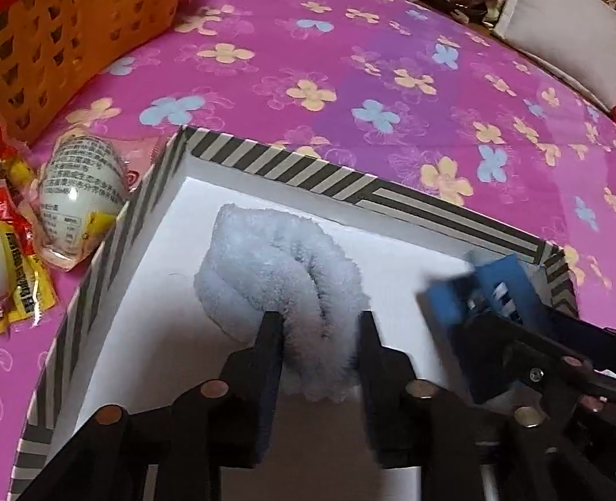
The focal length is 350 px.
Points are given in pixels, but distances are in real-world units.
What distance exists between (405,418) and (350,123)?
0.21 meters

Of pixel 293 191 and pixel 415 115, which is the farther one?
pixel 415 115

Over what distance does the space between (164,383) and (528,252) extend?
0.658ft

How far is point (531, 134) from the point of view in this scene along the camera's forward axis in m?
0.30

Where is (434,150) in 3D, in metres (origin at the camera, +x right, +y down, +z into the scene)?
(0.091, -0.071, 0.235)

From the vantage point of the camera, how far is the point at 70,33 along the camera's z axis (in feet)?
0.53

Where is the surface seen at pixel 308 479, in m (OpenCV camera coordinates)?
(-0.001, 0.093, 0.122)

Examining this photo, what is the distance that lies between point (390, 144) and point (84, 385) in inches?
9.13

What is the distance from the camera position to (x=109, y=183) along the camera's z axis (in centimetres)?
13.7

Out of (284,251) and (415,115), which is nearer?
(284,251)

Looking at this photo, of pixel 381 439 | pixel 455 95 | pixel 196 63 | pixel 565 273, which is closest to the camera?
pixel 381 439

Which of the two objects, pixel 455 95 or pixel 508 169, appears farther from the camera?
pixel 455 95

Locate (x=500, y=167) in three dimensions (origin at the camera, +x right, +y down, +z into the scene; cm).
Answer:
(15.6, -6.6, 25.0)

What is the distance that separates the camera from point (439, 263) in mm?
187

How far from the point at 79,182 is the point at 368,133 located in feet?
0.62

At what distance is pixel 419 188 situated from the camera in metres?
0.22

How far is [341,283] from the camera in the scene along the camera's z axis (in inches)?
4.65

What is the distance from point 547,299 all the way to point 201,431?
198mm

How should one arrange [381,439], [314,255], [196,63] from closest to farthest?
1. [381,439]
2. [314,255]
3. [196,63]

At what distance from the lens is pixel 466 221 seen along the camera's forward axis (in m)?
0.17

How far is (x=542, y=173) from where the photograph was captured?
270mm

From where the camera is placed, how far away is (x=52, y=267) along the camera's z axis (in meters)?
0.13

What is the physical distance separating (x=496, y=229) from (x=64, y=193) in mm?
212
